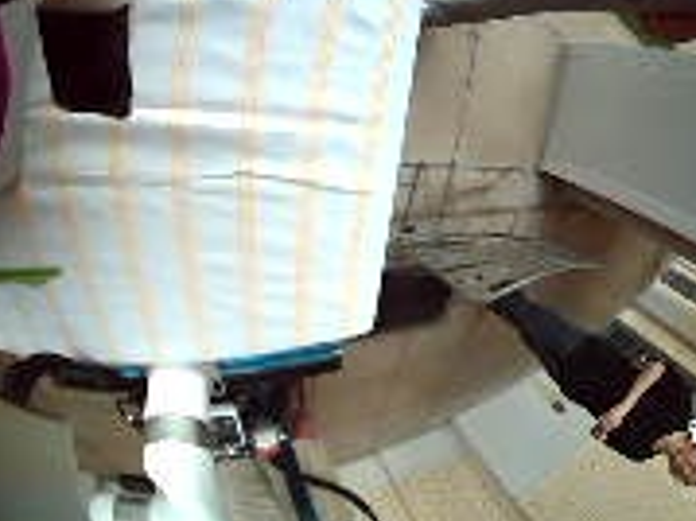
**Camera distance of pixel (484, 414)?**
around 306.3 cm

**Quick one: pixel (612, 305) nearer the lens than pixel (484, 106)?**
nope

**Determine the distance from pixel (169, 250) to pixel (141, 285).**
around 6.0 cm

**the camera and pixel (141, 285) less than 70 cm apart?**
yep

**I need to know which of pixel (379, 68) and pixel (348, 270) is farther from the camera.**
pixel (348, 270)

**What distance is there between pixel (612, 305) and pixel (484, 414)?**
around 253.8 cm

